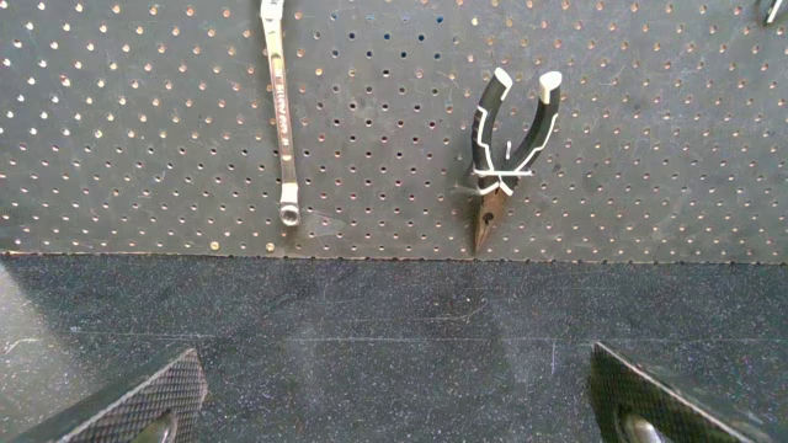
Input: Where does the wrench at 280,111 sit, left or right, with respect to the gripper?
Output: left
Input: how much further forward from the gripper tips to the wrench at 280,111
Give it in cm. Number only.
Output: 23.7
Input: Do the fingers need to come up or go down in the wrist cam's view to aim at the wrench at 280,111?
Output: up
